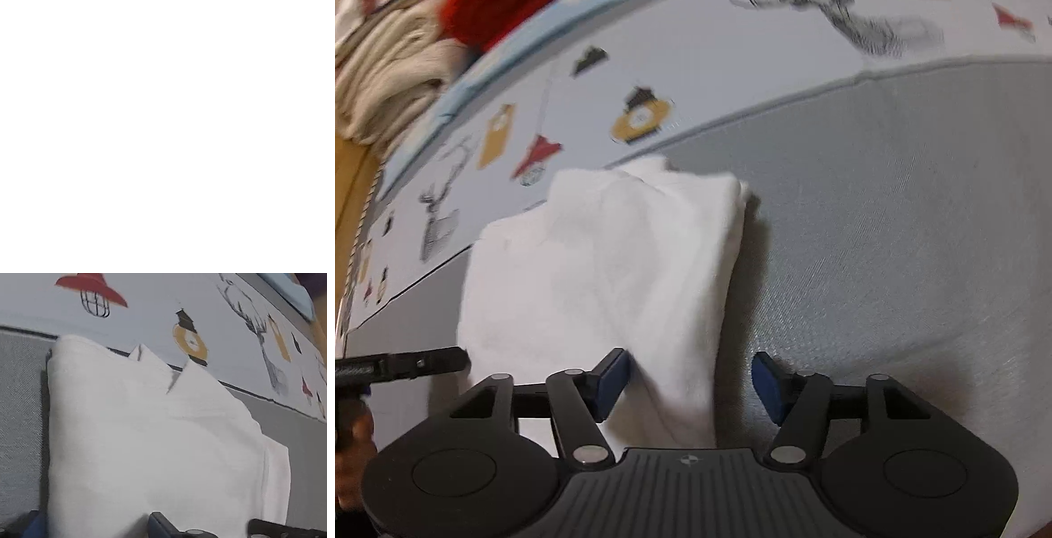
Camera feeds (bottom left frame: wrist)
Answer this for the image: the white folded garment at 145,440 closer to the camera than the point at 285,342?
yes
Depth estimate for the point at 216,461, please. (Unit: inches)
8 inches
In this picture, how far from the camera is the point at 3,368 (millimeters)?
174 millimeters
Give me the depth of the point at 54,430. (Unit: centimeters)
16 centimeters
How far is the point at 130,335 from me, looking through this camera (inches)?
11 inches
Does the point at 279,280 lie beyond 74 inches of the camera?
no
